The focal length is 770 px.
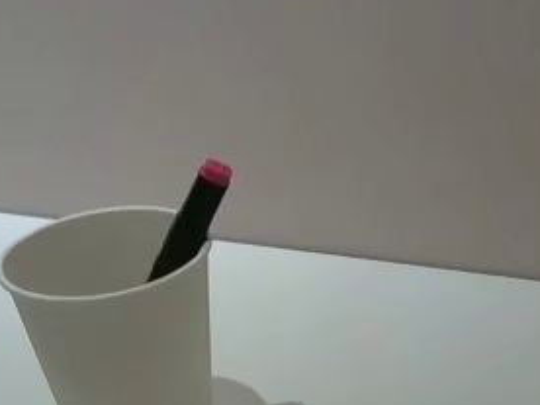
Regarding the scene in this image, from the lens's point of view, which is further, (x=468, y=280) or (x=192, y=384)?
(x=468, y=280)

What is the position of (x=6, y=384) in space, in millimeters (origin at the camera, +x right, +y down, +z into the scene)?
(-143, 101, 448)

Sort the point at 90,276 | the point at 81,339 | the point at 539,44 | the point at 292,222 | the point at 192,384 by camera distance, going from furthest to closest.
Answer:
the point at 292,222 → the point at 539,44 → the point at 90,276 → the point at 192,384 → the point at 81,339

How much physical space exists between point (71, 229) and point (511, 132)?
0.26 metres

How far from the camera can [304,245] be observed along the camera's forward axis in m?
0.56

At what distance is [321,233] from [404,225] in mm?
62

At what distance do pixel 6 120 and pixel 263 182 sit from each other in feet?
0.69

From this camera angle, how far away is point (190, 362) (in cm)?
34.1

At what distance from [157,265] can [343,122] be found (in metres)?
0.20

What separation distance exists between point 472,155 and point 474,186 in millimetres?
21

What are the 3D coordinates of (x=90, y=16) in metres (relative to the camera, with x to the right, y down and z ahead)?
(-0.117, -0.124, 0.557)

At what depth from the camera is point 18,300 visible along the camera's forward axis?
0.31 metres

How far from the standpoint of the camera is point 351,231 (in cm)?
53.9

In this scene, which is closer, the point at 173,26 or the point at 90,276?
the point at 90,276

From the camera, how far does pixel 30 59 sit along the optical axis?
0.59 meters

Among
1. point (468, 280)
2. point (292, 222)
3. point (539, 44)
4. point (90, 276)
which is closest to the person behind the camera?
point (90, 276)

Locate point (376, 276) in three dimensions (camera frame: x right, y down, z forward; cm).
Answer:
(7.2, 5.0, 51.4)

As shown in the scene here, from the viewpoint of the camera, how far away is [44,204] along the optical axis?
0.65 metres

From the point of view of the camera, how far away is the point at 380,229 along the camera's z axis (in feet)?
1.73

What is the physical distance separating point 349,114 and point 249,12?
0.292ft

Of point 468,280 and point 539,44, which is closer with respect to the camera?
point 539,44

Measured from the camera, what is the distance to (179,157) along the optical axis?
576 mm

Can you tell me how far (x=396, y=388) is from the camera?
0.40 meters
